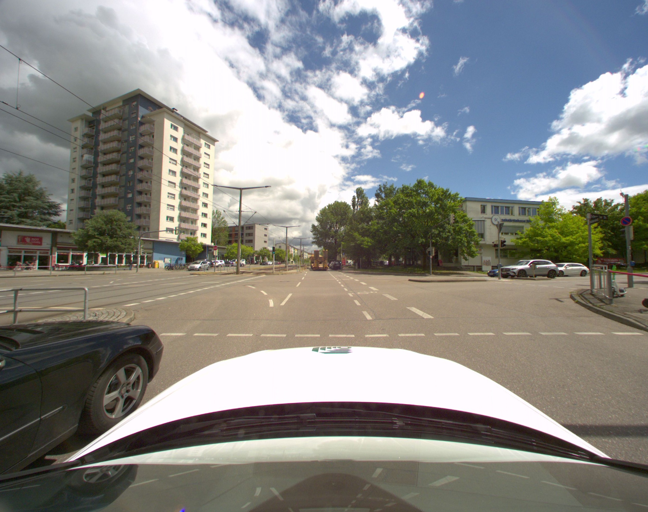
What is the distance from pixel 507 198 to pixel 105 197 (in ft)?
288

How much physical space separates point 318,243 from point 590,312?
241 feet

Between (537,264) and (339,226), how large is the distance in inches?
2375

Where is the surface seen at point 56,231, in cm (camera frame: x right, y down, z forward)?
(-4149, -345, 3697)

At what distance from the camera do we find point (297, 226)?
187ft

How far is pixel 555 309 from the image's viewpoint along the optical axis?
273 inches

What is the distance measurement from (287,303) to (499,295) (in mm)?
8257

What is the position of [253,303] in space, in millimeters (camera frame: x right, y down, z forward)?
(-2623, 1680, 8425)

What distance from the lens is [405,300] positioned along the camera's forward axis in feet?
28.6

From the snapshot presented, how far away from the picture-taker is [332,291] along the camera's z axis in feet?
38.6

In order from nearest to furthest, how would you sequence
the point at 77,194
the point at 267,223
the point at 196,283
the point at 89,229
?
1. the point at 196,283
2. the point at 267,223
3. the point at 89,229
4. the point at 77,194

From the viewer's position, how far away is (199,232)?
6458 centimetres

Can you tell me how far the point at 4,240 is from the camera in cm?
3434

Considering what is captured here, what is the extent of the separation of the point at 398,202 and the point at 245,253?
47.6 metres

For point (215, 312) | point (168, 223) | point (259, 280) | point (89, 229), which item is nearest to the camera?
point (215, 312)

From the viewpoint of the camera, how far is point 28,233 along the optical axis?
118ft

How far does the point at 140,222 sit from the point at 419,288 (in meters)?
64.4

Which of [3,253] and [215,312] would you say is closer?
[215,312]

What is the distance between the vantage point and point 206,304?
27.1 feet

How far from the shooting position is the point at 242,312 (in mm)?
6988

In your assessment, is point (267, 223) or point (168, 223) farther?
point (168, 223)

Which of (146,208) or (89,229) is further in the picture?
(146,208)

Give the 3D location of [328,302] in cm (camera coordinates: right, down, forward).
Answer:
(-1, 167, 860)
